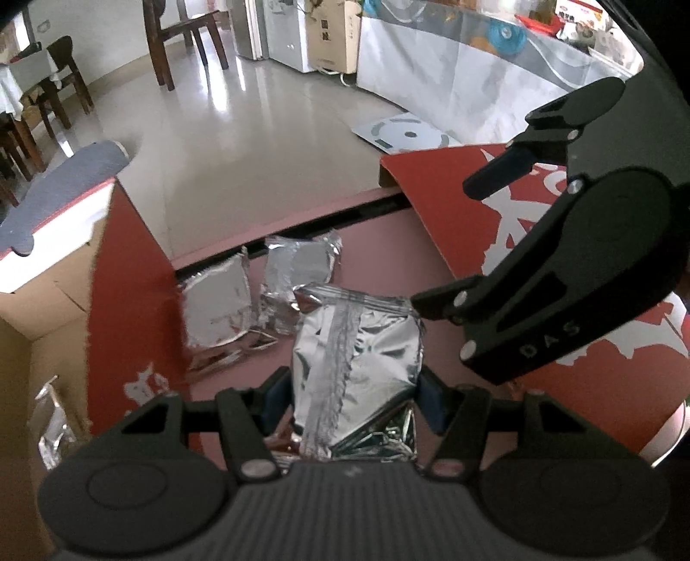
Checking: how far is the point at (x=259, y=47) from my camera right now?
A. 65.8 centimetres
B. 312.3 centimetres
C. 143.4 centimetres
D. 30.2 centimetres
C
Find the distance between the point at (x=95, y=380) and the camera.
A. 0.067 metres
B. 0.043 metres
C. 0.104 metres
C
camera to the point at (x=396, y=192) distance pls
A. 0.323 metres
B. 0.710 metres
A
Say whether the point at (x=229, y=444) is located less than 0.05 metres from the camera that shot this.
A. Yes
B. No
B
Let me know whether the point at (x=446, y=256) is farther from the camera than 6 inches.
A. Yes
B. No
A
